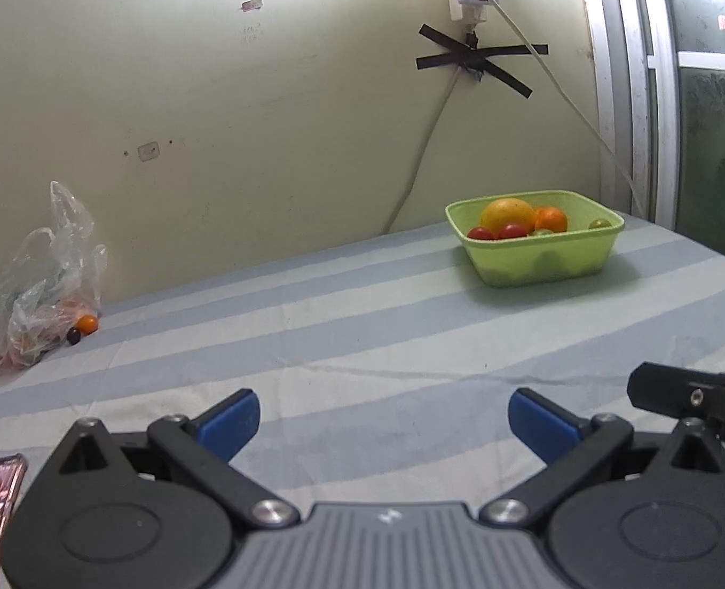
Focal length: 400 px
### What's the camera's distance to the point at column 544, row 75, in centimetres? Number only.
55.3

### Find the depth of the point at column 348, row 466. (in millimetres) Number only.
225

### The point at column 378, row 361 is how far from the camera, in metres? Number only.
0.312

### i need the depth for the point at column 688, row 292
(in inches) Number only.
11.4

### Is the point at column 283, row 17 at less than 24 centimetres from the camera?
no

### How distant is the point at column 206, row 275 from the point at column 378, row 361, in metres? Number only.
0.401

